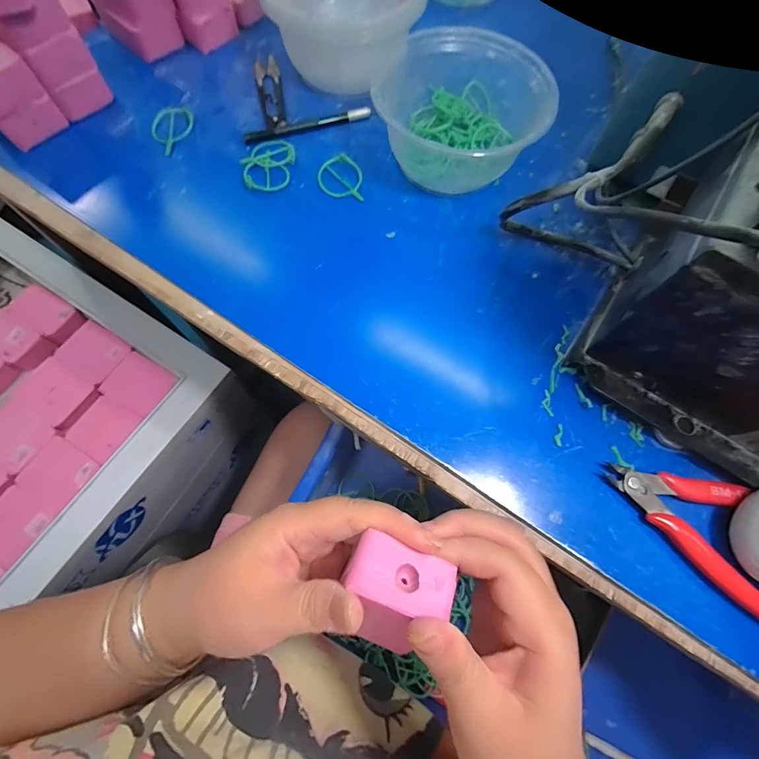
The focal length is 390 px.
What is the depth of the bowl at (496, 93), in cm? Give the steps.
Edge pixels: (370, 97), (559, 97)
Physical size across the view ≈ 15.3 cm
Size in pixels = 559 - 370 = 189 px
Distance = focal length × physical size / size in pixels = 390 × 15.3 / 189 = 31.6 cm
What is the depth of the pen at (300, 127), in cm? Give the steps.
Edge pixels: (243, 139), (371, 112)
Physical size across the view ≈ 11.6 cm
Size in pixels = √((371 - 243)² + (139 - 112)²) = 131 px
Distance = focal length × physical size / size in pixels = 390 × 11.6 / 131 = 34.5 cm
